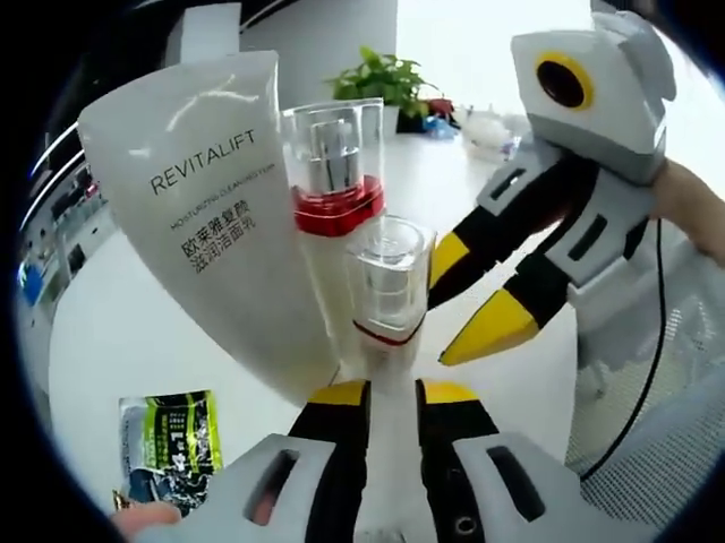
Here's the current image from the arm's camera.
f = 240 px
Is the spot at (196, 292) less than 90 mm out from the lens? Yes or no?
yes

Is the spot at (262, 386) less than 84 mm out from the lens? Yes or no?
no

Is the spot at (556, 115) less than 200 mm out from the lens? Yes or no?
yes

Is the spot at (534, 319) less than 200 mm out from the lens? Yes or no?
yes

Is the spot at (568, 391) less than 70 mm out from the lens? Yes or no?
no

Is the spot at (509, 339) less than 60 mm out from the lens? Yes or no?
no

